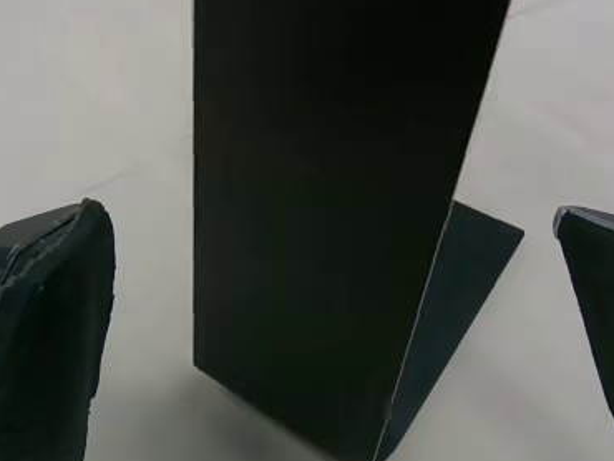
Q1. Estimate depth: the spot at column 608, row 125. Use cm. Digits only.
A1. 28.0

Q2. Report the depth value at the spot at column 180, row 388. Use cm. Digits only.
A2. 18.1

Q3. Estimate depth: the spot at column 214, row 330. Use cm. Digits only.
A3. 15.3

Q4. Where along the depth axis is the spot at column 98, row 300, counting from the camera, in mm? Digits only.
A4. 91

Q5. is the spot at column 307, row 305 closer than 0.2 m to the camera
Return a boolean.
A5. True

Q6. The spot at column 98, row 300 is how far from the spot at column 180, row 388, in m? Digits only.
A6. 0.097

